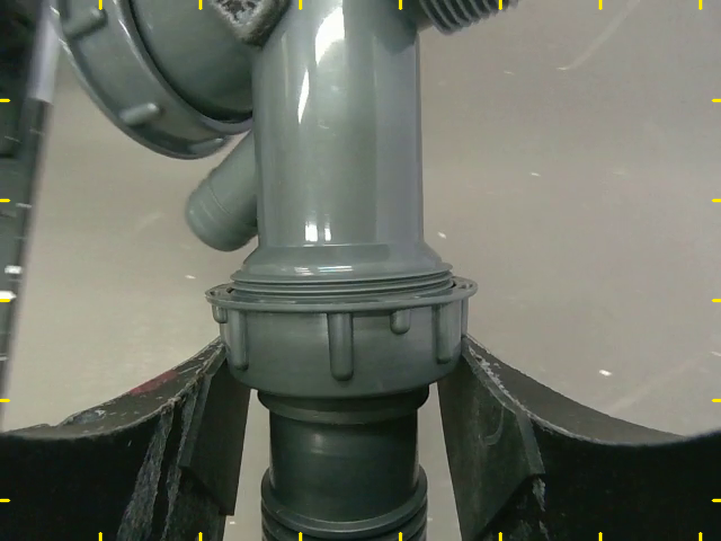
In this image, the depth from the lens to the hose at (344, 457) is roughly 102 millimeters.
